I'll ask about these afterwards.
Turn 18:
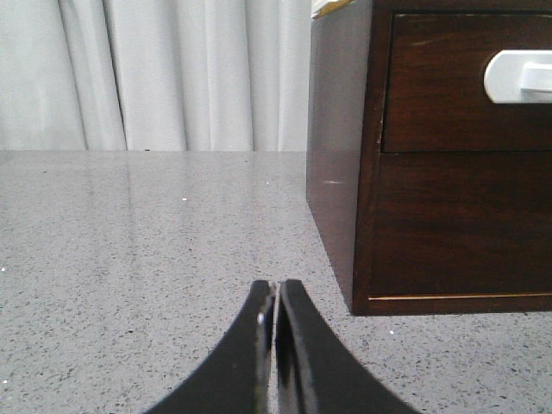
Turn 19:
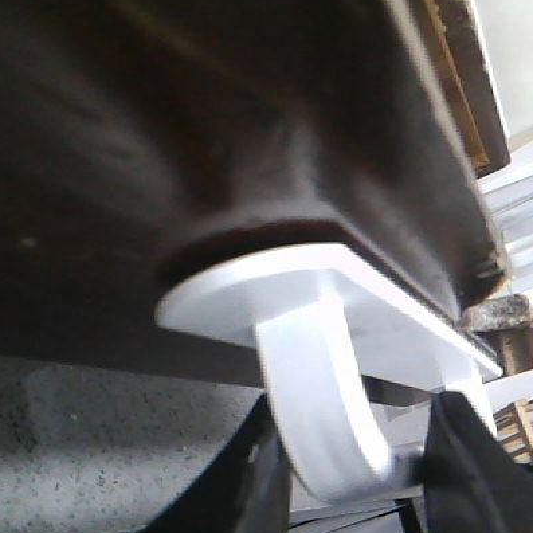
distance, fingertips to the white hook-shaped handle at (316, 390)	1.2 inches.
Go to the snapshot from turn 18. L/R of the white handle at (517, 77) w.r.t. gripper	Right.
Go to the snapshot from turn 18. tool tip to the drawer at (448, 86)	7.5 inches.
